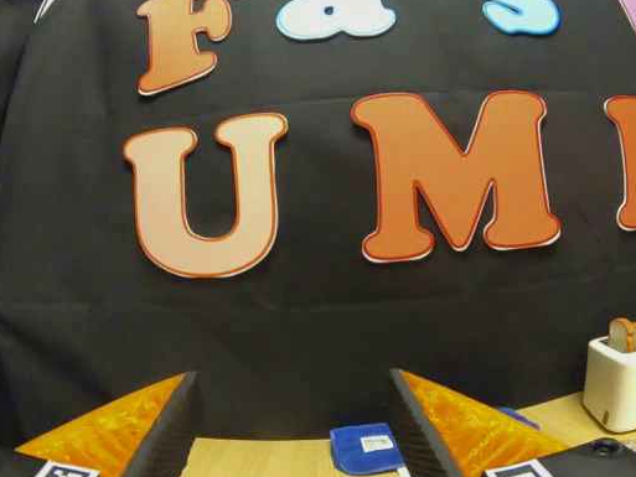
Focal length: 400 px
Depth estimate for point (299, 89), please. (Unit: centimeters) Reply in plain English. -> From the lens, point (299, 89) is about 66.5 cm away.
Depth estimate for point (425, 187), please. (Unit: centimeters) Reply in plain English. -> From the lens, point (425, 187) is about 62.8 cm away.
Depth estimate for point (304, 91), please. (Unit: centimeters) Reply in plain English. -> From the lens, point (304, 91) is about 66.4 cm away.
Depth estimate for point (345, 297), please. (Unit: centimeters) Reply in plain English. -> From the lens, point (345, 297) is about 65.5 cm away.
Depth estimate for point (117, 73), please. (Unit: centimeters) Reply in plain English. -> From the lens, point (117, 73) is about 70.3 cm away.
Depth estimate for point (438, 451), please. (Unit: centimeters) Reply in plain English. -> From the lens, point (438, 451) is about 9.3 cm away.
